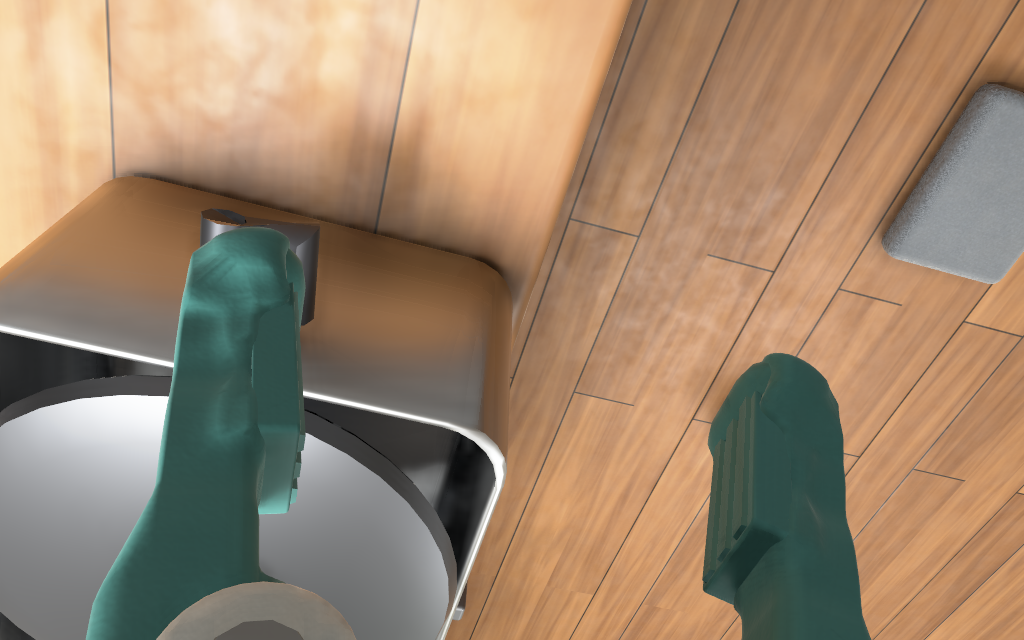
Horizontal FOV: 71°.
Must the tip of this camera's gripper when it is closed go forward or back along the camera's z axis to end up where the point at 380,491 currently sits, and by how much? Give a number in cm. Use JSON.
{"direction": "forward", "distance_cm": 15.1}

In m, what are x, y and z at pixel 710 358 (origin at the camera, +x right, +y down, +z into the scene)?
(0.392, 0.076, 1.412)

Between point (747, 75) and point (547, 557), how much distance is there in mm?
1198

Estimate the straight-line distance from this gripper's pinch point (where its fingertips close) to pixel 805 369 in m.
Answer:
0.05

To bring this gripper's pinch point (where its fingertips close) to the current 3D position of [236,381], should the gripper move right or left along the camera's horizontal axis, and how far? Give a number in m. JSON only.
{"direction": "left", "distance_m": 0.035}

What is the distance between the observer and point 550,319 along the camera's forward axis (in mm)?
1368

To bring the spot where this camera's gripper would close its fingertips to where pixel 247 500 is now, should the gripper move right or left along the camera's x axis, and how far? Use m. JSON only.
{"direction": "left", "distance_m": 0.030}

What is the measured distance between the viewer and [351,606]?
0.31 metres

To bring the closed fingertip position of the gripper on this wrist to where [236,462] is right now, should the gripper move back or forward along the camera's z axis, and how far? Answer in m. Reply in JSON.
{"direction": "back", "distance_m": 0.044}

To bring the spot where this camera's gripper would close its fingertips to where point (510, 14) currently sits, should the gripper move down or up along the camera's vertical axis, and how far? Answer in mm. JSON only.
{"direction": "up", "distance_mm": 136}

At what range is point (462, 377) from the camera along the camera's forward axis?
0.29 meters

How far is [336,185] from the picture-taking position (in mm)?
355

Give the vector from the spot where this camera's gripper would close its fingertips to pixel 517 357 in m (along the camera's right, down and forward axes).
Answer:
(0.009, 0.070, 1.297)

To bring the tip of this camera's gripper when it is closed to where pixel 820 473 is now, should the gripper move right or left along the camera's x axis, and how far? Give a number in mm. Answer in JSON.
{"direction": "right", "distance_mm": 43}

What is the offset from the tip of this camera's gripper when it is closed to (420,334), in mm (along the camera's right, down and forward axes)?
(-41, 2, 183)

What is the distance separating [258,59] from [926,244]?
118.9cm

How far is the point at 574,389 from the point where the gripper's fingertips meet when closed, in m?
1.35

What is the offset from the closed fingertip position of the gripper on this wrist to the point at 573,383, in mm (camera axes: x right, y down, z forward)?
(123, 125, 1331)

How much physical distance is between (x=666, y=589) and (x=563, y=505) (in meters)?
0.41

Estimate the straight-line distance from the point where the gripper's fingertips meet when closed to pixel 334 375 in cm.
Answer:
16.4
